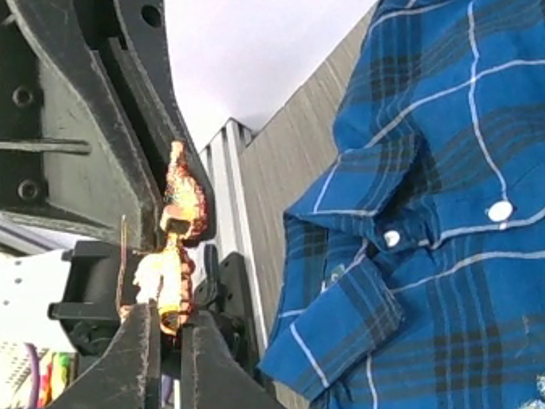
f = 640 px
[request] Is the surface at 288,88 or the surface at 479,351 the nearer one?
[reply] surface at 479,351
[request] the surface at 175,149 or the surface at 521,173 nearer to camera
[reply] surface at 175,149
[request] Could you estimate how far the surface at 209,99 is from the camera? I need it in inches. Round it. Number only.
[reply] 28
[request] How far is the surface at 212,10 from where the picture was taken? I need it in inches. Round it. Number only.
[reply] 25
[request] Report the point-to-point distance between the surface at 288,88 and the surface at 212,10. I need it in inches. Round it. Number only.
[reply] 5
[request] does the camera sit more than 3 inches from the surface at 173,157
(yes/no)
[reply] yes
